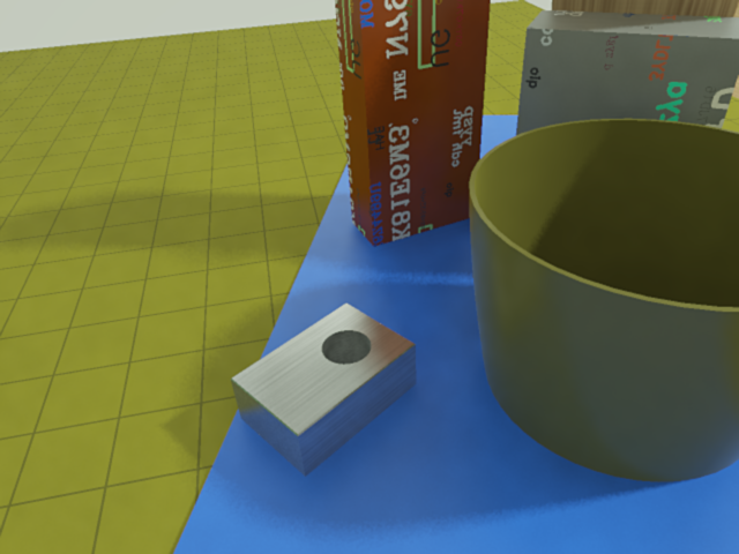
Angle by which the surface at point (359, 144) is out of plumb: 0°
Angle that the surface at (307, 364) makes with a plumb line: 90°
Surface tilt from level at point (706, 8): 70°
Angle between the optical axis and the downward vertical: 54°
